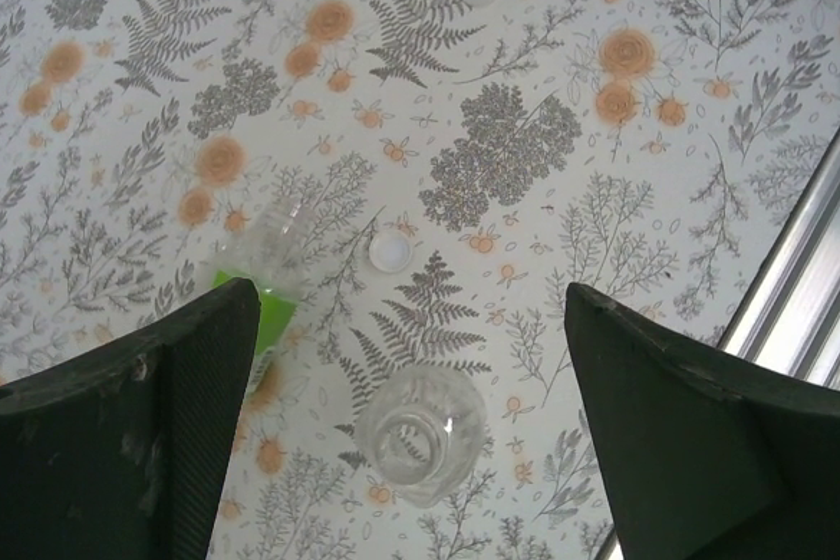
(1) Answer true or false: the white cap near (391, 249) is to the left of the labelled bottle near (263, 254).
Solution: False.
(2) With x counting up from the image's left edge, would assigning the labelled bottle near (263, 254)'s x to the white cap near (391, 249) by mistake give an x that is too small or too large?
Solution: Too small.
